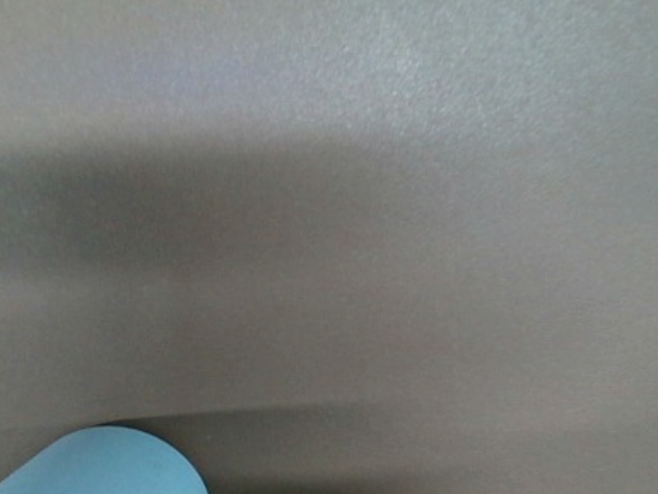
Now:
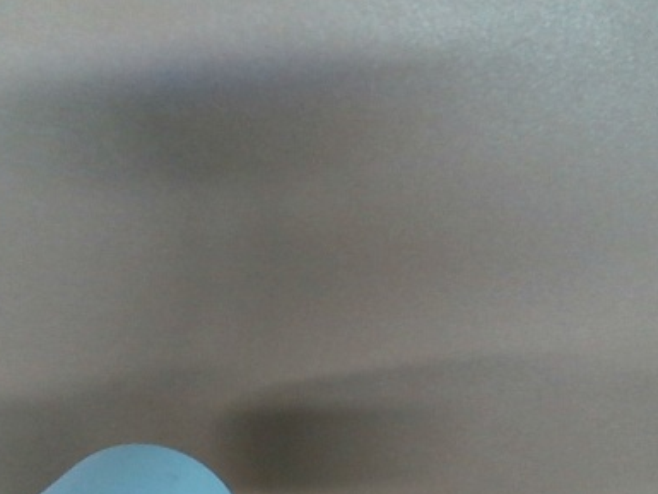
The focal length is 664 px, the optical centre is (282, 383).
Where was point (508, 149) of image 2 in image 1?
[318, 180]
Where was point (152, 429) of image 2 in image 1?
out of view
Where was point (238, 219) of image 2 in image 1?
[34, 259]
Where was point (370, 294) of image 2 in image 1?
[186, 340]
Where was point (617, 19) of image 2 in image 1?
[416, 46]
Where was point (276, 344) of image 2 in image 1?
[87, 398]
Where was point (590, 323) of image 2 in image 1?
[424, 366]
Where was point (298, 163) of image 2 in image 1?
[95, 196]
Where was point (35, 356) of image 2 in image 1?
out of view
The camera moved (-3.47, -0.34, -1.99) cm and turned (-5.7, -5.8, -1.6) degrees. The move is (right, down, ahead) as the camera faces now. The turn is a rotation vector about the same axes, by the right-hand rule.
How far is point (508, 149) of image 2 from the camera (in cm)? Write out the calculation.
In image 1: (318, 180)
Lens distortion: small
Without the rotation = (318, 180) rotated by (5.7, 5.8, 1.6) degrees = (396, 105)
Parallax in x = 396 - 508 = -112 px
Pixels from centre = 396 - 282 = 114 px
Depth = (focal length * move right - pixels from centre * move ahead) / parallax = (664 * (-3.47) - 114 * (-1.99)) / (-112) = (-2304.08 - (-226.86)) / (-112) = -2077.22 / (-112) = 18.5 cm
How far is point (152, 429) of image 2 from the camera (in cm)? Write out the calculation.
In image 1: out of view, so can't triangulate
Estimated depth ~ 23.8 cm
